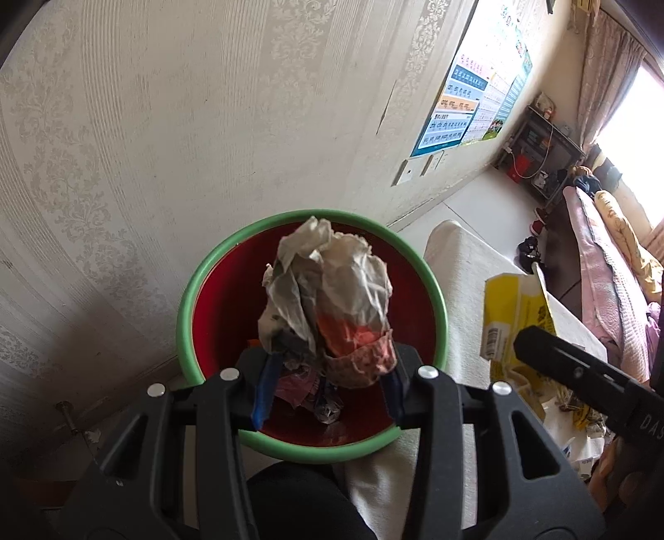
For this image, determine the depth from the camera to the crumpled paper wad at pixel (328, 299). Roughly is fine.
Approximately 3 inches.
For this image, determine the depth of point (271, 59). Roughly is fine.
Approximately 8 inches.
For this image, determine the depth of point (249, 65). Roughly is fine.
Approximately 8 inches.
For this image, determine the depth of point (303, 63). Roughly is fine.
Approximately 9 inches.
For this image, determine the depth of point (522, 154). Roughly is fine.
Approximately 68 inches.
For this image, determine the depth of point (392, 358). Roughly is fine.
Approximately 3 inches.
